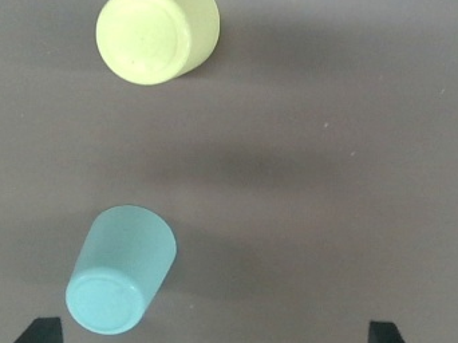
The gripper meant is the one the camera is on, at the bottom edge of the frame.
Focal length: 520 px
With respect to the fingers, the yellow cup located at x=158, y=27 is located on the left.
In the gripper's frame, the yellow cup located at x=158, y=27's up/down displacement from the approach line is 11.0 cm up.
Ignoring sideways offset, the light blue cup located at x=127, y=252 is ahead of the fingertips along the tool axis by 21.6 cm.
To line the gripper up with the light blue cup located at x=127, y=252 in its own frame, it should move 8.1 cm left and 4.6 cm down.
